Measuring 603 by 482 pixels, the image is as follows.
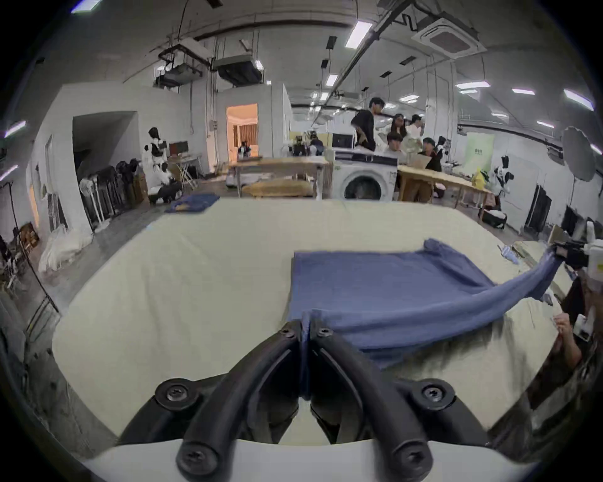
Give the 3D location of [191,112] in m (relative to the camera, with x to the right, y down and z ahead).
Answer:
(-3.501, -4.120, 4.006)

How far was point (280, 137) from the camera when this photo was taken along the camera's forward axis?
5419mm

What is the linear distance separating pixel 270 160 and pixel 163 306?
149.6 cm

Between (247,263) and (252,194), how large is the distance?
1287mm

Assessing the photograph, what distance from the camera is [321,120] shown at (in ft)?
22.05

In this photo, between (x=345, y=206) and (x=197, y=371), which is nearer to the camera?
(x=197, y=371)

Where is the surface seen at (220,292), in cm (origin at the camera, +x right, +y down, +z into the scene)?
(-18.7, 11.8, 37.3)

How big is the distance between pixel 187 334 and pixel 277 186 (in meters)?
1.76

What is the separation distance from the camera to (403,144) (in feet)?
7.88

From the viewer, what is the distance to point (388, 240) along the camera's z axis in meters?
0.60

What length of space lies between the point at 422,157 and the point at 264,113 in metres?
5.31

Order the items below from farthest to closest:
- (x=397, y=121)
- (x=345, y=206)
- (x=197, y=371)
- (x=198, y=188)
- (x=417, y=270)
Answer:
(x=198, y=188), (x=397, y=121), (x=345, y=206), (x=417, y=270), (x=197, y=371)

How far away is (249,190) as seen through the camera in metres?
1.71

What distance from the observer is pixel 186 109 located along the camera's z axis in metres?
3.89

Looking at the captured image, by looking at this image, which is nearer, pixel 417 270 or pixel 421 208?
pixel 417 270

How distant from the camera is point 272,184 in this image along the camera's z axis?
189.8 centimetres

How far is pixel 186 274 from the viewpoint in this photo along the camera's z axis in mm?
415

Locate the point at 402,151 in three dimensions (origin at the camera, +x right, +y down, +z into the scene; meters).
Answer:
(1.488, -1.334, 2.159)

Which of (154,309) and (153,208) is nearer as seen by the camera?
(154,309)

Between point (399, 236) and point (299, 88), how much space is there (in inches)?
333.91

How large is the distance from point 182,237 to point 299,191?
1.25m

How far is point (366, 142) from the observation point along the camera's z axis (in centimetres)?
208.8

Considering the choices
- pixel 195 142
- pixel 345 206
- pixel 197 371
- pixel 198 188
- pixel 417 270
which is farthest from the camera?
pixel 195 142
